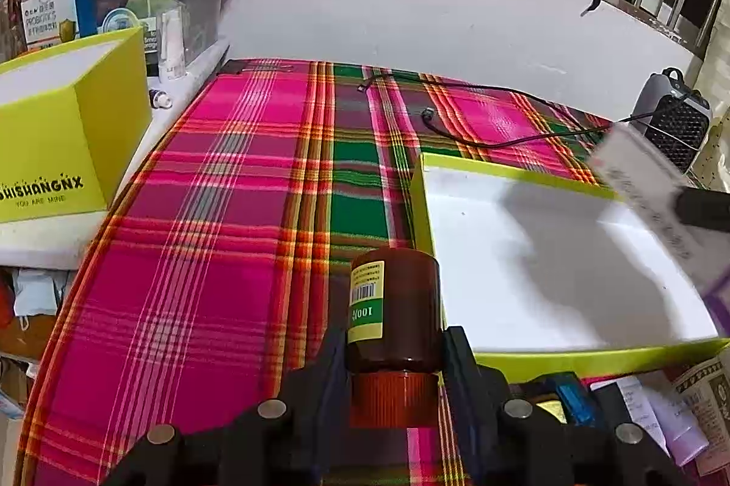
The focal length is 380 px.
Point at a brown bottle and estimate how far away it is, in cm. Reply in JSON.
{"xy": [393, 316], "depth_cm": 11.1}
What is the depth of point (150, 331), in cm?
15.8
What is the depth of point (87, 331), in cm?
14.5
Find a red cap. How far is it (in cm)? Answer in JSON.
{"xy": [386, 398], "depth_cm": 10.4}
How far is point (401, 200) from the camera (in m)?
0.27
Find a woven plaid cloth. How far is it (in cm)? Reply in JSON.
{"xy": [213, 280], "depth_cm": 18.9}
